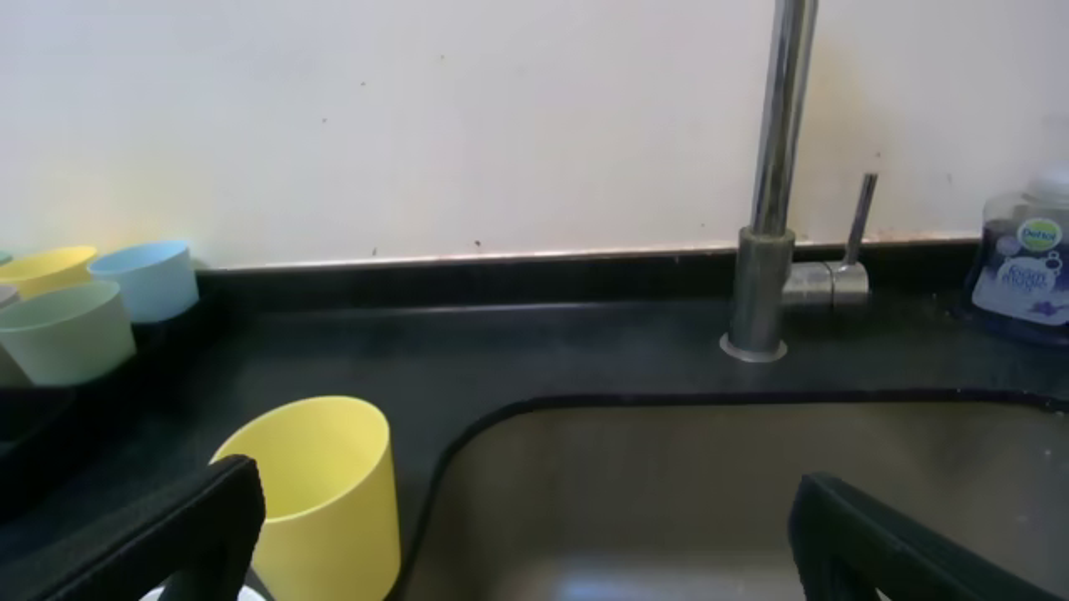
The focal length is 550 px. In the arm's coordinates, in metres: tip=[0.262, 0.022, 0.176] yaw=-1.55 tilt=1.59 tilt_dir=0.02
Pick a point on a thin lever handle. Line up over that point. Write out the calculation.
Thin lever handle: pixel (857, 217)
Going straight down, the gripper lands: below the picture
Offset right in the picture ≈ 0.206 m
Offset up in the picture ≈ 0.278 m
Picture right, in the arm's axes = (cos(yaw), sin(yaw)) = (cos(-1.55), sin(-1.55)) = (0.021, -1.000)
Picture up, in the arm's axes = (-sin(yaw), cos(yaw)) = (1.000, 0.021)
Move = offset right × picture right + offset up × picture up = 0.206 × (0.021, -1.000) + 0.278 × (1.000, 0.021) = (0.282, -0.200) m
Target = tip + move = (0.262, 0.022) + (0.282, -0.200) = (0.544, -0.178) m
Length of the move = √(0.282² + (-0.200)²) = 0.346 m
Lined up before moving (within 0.02 m)? 0.346 ≥ 0.02, so no
